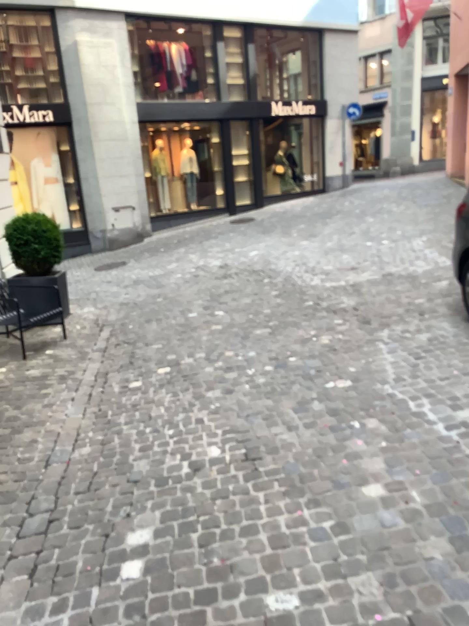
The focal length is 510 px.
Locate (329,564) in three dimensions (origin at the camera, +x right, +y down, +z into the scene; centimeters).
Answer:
(37, 99, 196)

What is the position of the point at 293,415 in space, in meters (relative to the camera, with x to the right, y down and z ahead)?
(0.38, 0.69, 3.22)

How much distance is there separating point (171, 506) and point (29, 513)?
74cm

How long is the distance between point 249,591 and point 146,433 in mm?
1545

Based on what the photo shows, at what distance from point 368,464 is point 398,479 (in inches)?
7.3

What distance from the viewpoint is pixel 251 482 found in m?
2.58

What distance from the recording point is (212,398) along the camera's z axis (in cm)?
365

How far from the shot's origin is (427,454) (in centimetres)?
257

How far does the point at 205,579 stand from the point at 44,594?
650mm

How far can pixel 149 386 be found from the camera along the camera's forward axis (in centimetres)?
407

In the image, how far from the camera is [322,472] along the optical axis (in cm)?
257

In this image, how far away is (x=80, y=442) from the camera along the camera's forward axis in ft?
10.8

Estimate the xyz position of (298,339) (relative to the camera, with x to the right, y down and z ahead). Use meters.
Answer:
(0.59, 0.31, 4.63)

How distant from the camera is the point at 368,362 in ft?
12.8

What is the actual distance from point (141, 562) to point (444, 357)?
263 cm

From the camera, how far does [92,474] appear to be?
9.45 ft

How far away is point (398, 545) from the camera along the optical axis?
2008 millimetres

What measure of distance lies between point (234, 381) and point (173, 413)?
0.60m
